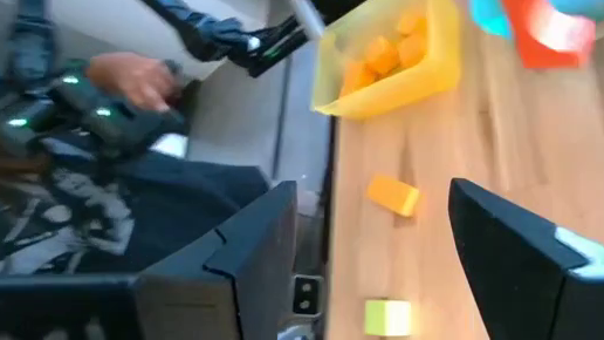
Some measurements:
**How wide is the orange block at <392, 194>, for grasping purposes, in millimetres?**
It measures about 32 millimetres.

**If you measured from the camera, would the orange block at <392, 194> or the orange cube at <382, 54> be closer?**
The orange block, I think.

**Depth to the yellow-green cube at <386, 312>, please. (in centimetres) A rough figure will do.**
About 35 centimetres.

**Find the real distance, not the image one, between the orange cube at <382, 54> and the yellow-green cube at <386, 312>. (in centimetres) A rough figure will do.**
approx 29 centimetres

